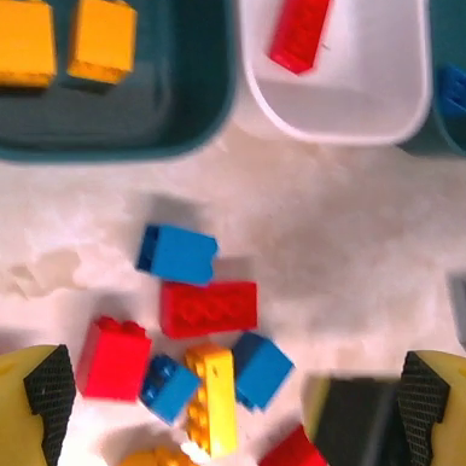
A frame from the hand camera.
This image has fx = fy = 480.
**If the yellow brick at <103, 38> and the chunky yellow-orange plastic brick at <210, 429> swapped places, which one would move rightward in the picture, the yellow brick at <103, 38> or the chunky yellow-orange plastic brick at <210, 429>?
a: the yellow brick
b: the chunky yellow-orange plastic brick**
a

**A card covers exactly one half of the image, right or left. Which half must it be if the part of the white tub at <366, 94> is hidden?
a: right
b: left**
a

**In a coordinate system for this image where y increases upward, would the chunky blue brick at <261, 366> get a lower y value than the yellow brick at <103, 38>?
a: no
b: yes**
b

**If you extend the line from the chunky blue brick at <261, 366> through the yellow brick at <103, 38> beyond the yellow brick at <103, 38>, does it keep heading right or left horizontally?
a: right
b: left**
b

